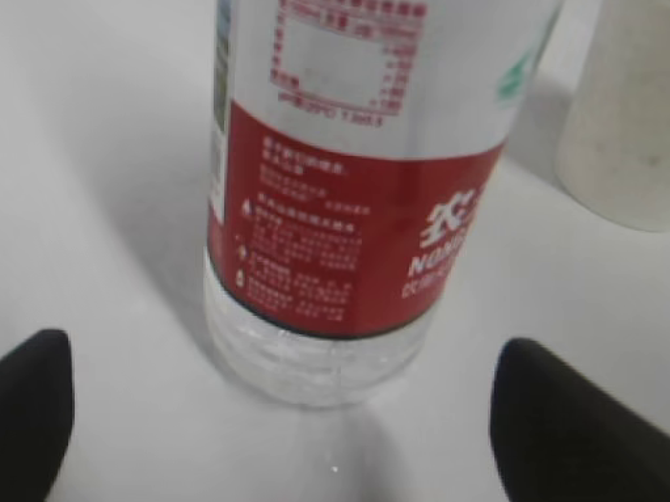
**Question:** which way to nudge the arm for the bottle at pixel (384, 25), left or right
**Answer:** Right, judging by the image.

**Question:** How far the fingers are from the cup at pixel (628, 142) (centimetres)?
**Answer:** Around 14.0 centimetres, I'd say.

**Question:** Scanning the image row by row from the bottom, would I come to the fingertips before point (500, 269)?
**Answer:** Yes.

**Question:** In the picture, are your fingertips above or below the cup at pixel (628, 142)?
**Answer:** The fingertips appear below the cup at pixel (628, 142) in the picture.

